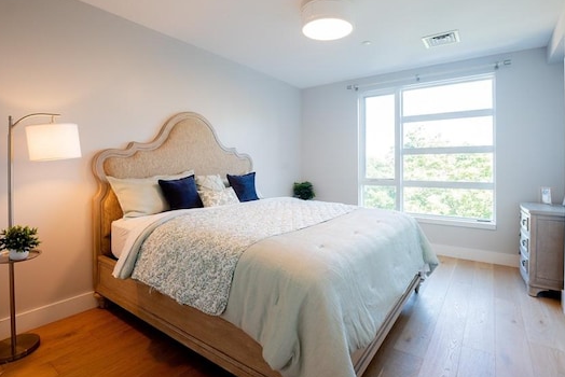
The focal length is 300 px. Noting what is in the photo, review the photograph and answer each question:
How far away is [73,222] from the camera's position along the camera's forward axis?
243 centimetres

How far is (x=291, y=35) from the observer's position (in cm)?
298

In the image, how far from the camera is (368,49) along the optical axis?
3.35 m

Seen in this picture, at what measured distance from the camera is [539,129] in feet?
11.0

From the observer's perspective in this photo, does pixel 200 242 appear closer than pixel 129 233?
Yes

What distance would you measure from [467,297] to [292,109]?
139 inches

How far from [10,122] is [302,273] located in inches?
83.8

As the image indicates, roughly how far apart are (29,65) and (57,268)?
1.56 m

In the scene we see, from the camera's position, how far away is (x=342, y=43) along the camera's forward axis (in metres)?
3.21

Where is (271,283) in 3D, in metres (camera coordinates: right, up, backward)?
(-0.05, -0.44, -1.36)

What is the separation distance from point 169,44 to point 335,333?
3.11 metres

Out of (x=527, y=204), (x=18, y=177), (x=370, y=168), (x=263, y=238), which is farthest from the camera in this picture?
(x=370, y=168)

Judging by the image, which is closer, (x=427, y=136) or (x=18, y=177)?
(x=18, y=177)

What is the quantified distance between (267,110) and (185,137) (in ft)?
5.22

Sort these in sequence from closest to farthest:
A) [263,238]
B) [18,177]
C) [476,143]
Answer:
[263,238] < [18,177] < [476,143]

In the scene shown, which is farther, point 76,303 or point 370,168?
point 370,168

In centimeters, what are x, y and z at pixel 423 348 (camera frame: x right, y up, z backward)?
(91, -104, -192)

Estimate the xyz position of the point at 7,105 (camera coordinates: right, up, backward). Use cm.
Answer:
(-194, 59, -209)

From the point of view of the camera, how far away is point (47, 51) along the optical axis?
2.26m

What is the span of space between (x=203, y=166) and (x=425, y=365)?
268cm

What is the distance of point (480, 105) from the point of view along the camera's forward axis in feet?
12.2

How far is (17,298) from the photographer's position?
216 cm

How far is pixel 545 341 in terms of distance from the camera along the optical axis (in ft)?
6.51
